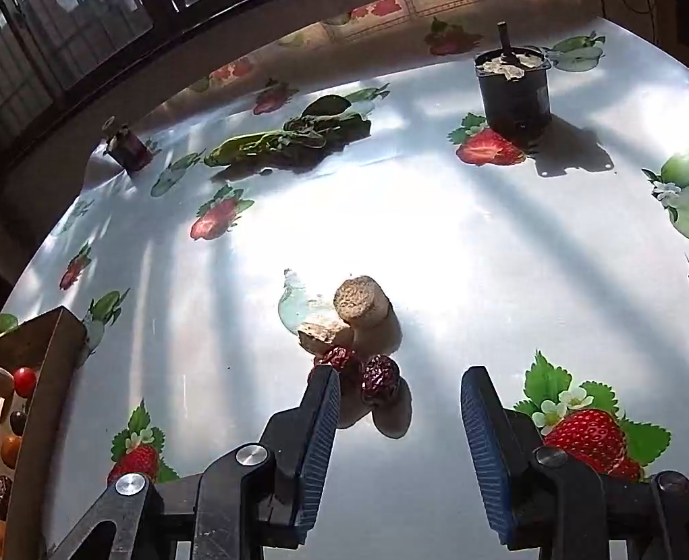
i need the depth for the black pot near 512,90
27.1 centimeters.
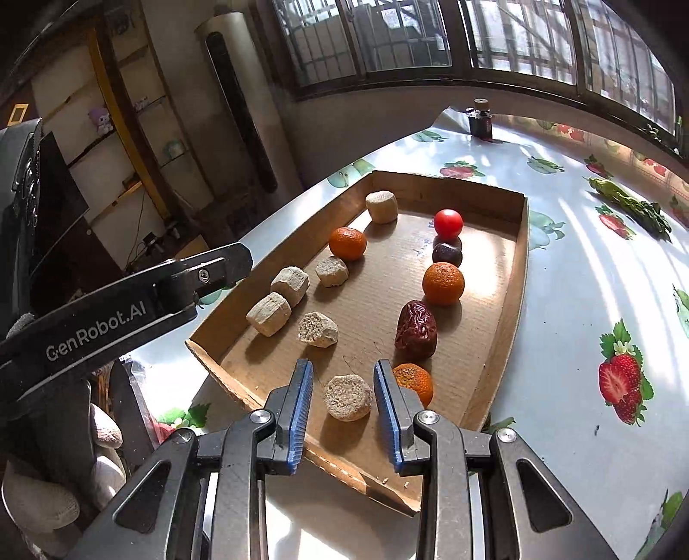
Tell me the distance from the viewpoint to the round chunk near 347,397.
14.4 centimeters.
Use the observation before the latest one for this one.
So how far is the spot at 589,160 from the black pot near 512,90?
7.9 centimeters.
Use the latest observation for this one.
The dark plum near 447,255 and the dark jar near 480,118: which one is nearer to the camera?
The dark plum.
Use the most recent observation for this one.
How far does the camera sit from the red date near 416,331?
15.5 centimeters.
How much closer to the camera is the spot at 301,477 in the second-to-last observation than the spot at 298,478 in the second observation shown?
5.6 centimeters.
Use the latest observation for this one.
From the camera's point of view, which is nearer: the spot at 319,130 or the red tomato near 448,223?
The red tomato near 448,223.
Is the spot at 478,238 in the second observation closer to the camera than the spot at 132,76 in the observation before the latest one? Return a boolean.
True
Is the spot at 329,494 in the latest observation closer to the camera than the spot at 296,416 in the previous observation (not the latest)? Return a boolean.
False
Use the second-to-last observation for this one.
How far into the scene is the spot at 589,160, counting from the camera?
25.4 centimeters.
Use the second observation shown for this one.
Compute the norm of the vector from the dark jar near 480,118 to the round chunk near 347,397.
61.9 centimeters.
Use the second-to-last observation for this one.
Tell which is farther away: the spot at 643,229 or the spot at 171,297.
The spot at 171,297.
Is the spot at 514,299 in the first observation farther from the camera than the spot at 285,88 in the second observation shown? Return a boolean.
False
